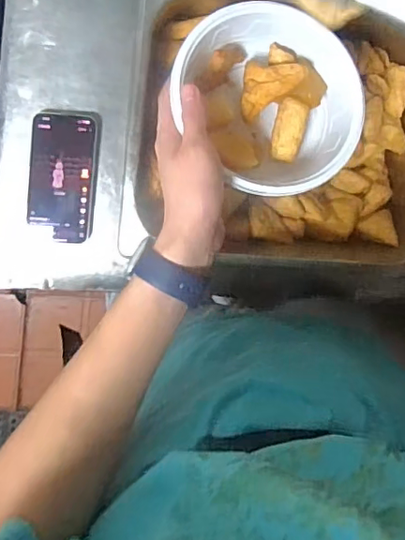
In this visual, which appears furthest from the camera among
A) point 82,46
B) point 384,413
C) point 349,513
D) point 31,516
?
point 82,46

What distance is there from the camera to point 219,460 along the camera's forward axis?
13.79 inches

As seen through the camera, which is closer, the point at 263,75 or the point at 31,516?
the point at 31,516

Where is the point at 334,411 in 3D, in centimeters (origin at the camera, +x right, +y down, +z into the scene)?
(10.1, 10.1, 43.8)

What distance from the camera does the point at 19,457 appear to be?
39.0 cm

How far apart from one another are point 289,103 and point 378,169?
185mm

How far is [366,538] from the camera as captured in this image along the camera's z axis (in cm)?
28.4

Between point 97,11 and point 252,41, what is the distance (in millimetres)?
201

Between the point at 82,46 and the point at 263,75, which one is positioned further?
the point at 82,46

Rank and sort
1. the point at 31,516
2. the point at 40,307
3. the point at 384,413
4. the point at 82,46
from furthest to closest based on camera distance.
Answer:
1. the point at 40,307
2. the point at 82,46
3. the point at 384,413
4. the point at 31,516

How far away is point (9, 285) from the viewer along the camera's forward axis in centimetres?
64.7

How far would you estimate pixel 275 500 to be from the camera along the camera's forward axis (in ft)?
1.051

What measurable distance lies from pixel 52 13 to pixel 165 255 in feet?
1.154

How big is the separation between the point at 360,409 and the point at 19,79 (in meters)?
0.476

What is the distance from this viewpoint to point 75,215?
61.0 cm

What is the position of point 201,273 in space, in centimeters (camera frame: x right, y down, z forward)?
(-0.1, -0.2, 41.5)

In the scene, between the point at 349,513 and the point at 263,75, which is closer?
the point at 349,513

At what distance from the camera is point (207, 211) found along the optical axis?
15.63 inches

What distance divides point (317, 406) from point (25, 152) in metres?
0.402

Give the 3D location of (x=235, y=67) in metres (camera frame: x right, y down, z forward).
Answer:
(0.031, -0.194, 0.477)

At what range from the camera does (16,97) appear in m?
0.586

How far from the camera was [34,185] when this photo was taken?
1.977 ft

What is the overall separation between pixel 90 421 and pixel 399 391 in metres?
0.262
